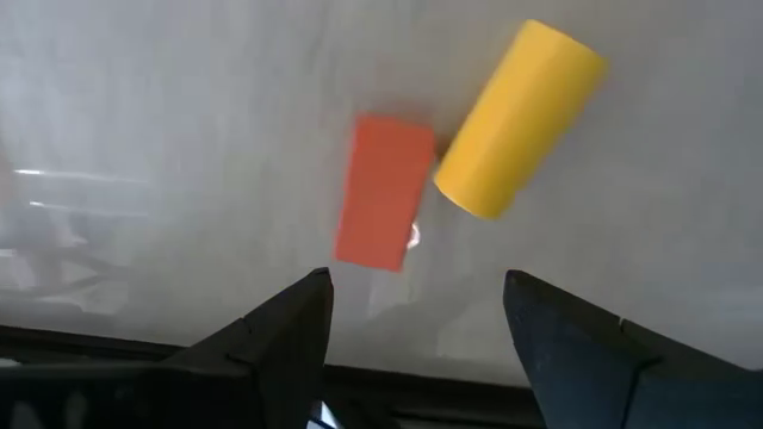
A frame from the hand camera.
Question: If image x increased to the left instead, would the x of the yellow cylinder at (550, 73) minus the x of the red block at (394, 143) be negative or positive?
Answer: negative

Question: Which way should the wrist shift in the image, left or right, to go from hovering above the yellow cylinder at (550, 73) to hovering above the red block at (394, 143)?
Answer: left

